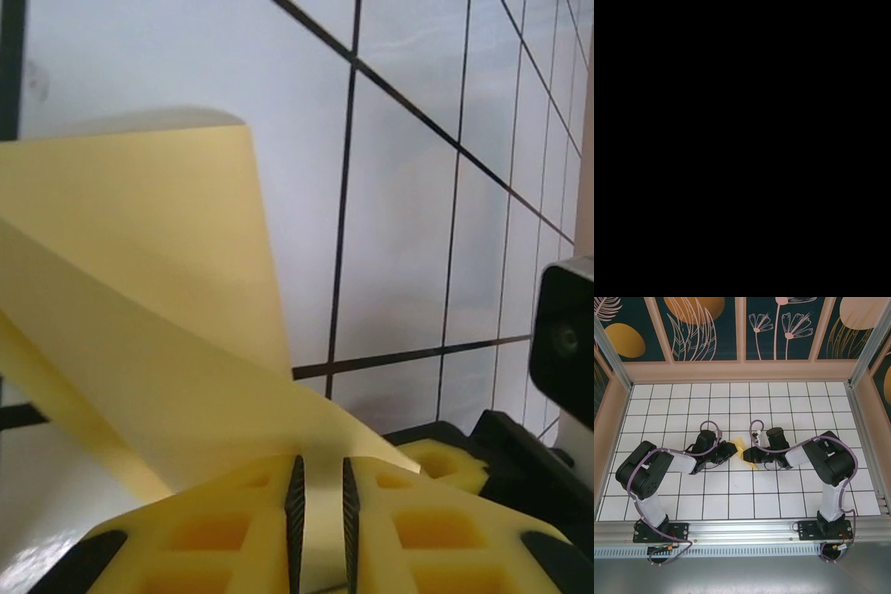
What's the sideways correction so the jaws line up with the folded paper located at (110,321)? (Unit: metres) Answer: left: 0.040
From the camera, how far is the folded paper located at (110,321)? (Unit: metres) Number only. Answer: 0.091
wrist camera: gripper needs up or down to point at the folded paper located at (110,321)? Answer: up
